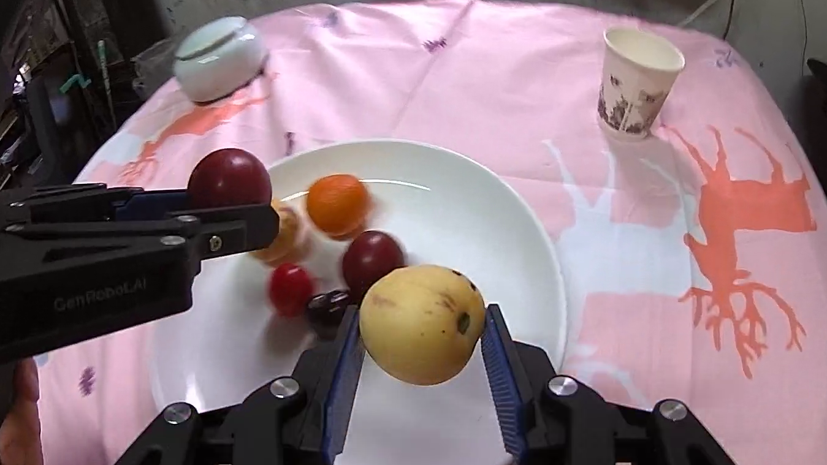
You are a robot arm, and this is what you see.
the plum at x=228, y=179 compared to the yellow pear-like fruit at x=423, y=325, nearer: the yellow pear-like fruit
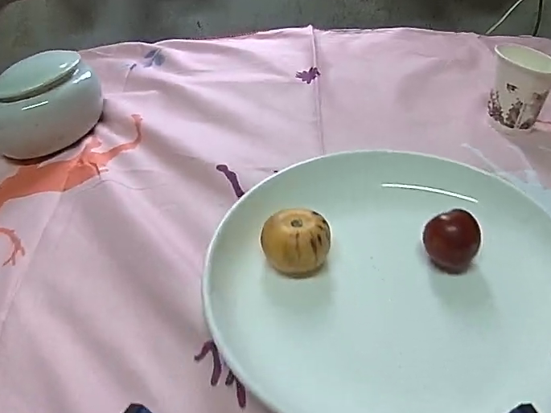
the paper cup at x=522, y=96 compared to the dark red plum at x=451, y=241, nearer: the dark red plum
